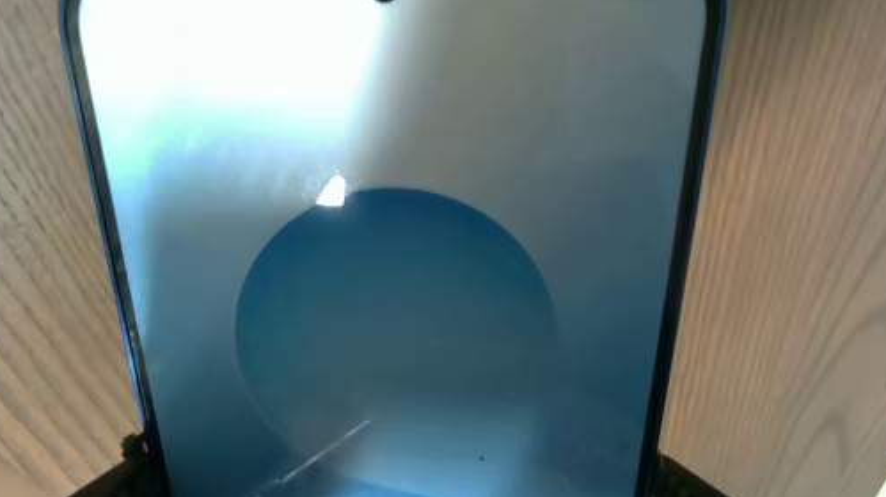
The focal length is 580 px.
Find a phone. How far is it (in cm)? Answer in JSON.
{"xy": [395, 142], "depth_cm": 7.1}
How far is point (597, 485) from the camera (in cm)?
8.6
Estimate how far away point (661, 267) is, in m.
0.07
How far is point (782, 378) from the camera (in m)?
0.35
